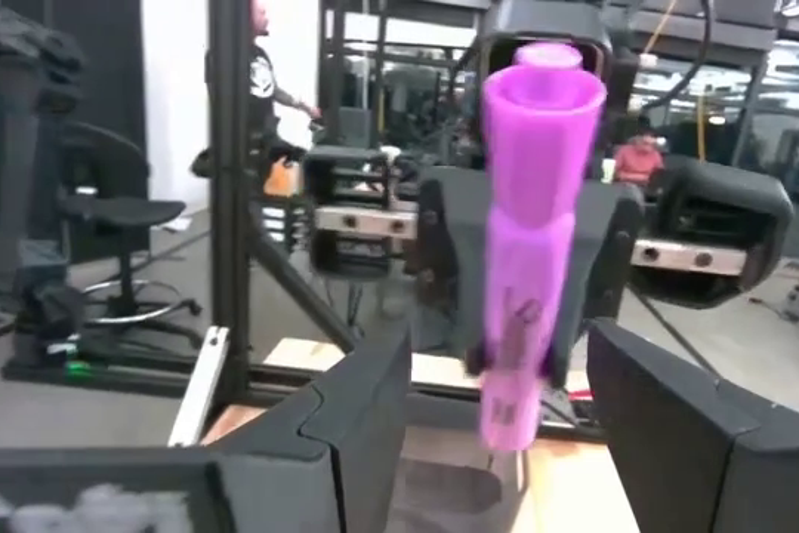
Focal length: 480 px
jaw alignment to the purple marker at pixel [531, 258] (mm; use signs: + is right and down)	[+5, -19]
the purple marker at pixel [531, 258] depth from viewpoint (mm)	107
